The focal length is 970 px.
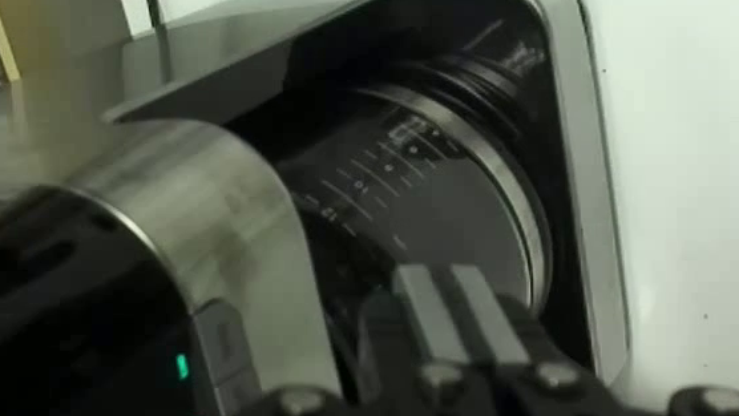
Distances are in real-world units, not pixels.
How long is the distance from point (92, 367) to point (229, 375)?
34 mm

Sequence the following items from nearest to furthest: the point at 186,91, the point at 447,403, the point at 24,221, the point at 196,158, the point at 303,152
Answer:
the point at 447,403 → the point at 24,221 → the point at 196,158 → the point at 186,91 → the point at 303,152

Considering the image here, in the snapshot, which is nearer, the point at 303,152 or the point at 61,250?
the point at 61,250

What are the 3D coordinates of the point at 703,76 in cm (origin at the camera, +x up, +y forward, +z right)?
(5.2, 40.8, 13.2)

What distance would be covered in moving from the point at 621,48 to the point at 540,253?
3.85 inches

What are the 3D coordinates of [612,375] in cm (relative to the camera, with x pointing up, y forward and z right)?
(-7.3, 43.3, 10.4)

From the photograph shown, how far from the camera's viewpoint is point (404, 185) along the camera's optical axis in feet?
1.135

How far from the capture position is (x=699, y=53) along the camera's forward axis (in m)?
0.406

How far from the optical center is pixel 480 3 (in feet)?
1.281

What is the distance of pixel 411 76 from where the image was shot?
40.5 cm

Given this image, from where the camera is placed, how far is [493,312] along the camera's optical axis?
155 mm

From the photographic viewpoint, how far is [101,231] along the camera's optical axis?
186 mm

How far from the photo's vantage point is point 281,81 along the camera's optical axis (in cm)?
33.7

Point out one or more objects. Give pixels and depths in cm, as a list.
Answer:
- coffeemaker [221, 196]: 20.9 cm

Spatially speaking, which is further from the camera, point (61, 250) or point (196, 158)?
point (196, 158)

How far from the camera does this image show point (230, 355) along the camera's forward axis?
19.8cm

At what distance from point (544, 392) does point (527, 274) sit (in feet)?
0.808

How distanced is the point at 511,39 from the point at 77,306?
257 mm
